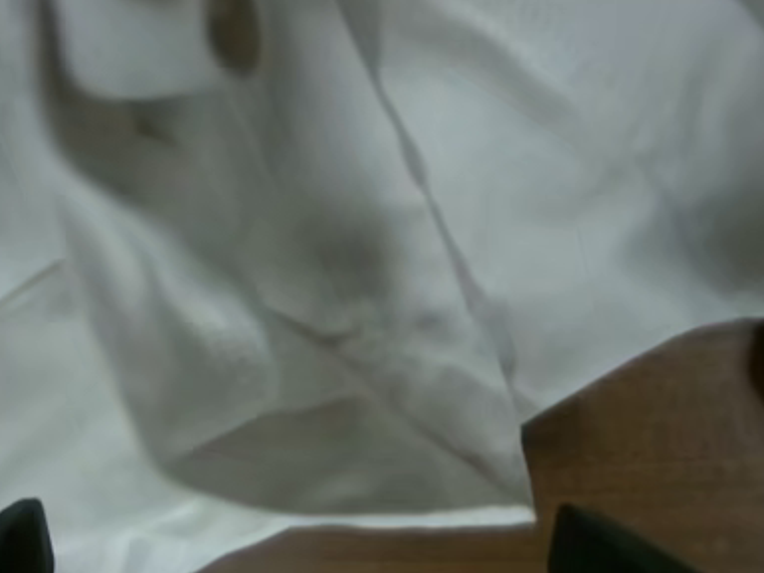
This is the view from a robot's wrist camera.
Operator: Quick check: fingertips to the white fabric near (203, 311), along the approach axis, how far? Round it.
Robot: 6 centimeters
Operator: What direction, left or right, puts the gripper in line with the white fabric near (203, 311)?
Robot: left
